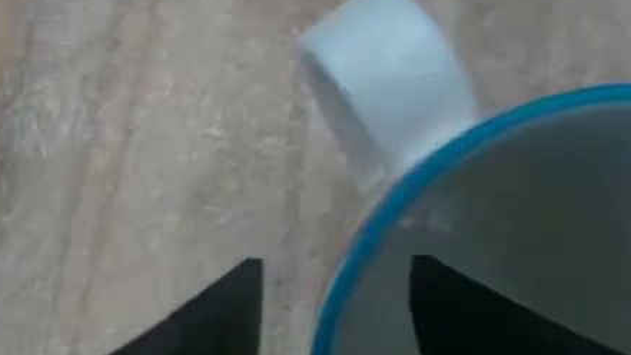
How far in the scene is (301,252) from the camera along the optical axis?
174 mm

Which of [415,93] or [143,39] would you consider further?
[143,39]

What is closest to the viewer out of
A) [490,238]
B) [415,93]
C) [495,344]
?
[495,344]

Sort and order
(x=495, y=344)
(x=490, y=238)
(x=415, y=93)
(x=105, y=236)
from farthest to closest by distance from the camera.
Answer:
(x=105, y=236)
(x=490, y=238)
(x=415, y=93)
(x=495, y=344)

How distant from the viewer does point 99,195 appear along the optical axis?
0.176m

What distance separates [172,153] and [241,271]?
9.8cm

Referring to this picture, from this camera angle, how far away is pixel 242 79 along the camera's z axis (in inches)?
7.23

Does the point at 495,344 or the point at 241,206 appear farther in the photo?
the point at 241,206

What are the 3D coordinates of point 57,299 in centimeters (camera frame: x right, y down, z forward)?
(-9.9, 4.7, 16.9)

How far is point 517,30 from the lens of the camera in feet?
0.621

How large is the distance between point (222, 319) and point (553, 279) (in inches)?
3.85

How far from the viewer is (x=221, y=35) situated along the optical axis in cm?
18.6

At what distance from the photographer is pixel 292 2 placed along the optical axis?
18.9 cm

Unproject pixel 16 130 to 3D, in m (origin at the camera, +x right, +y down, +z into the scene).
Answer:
(-0.120, -0.019, 0.179)

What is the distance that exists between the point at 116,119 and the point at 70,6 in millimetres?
53

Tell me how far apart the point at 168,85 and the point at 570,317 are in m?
0.158

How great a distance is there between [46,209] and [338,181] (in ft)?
0.376

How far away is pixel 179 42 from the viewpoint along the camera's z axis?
185 mm

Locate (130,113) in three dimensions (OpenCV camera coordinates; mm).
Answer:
(-73, -25, 180)

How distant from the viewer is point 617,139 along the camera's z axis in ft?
0.320

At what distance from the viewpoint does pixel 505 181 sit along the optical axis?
0.111 metres

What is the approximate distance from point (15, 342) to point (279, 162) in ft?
0.401

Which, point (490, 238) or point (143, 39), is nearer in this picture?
point (490, 238)
